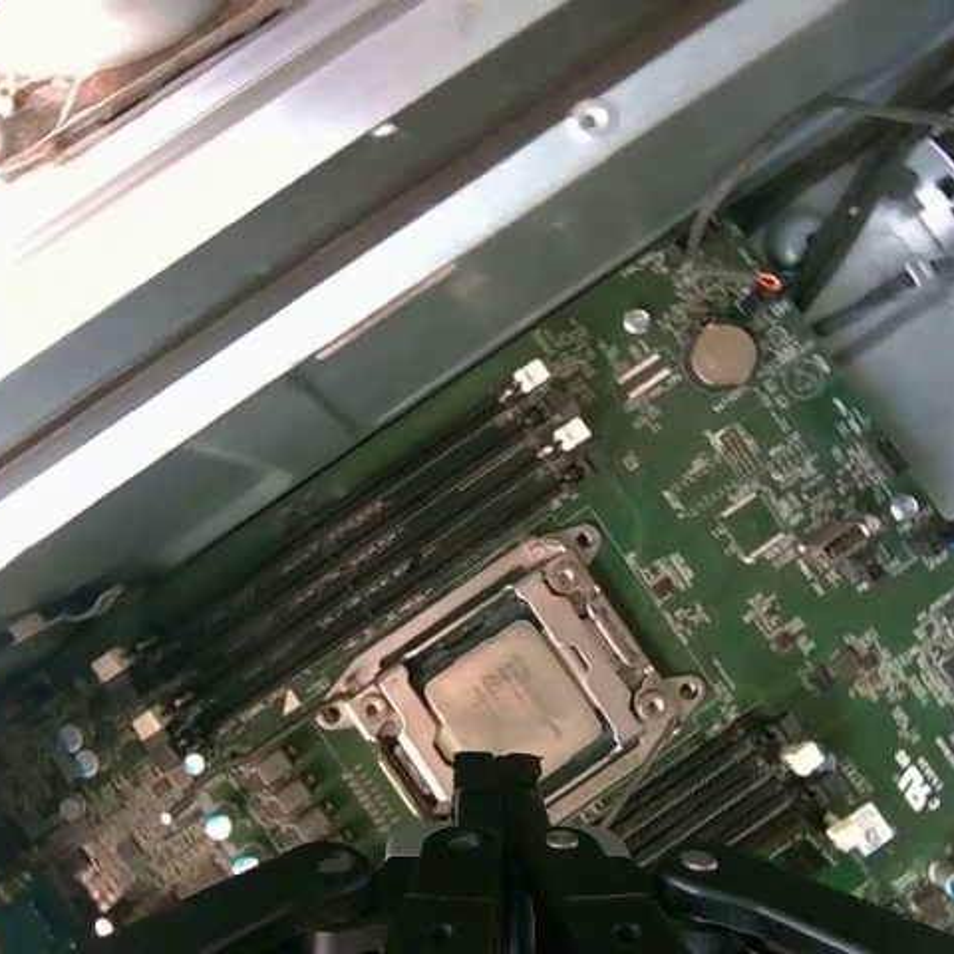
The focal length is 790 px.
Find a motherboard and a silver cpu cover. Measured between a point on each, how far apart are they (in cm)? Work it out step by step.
Motherboard: pixel (642, 557), depth ≈ 24.2 cm
Silver cpu cover: pixel (523, 660), depth ≈ 23.3 cm
Gap in the image plane ≈ 4.8 cm
Depth gap = 24.2 − 23.3 = 0.9 cm
Total distance = √(gap in the image plane² + depth gap²) = √(4.8² + 0.9²) = 4.9 cm
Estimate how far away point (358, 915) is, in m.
0.107
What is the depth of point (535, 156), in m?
0.095
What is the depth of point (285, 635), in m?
0.241
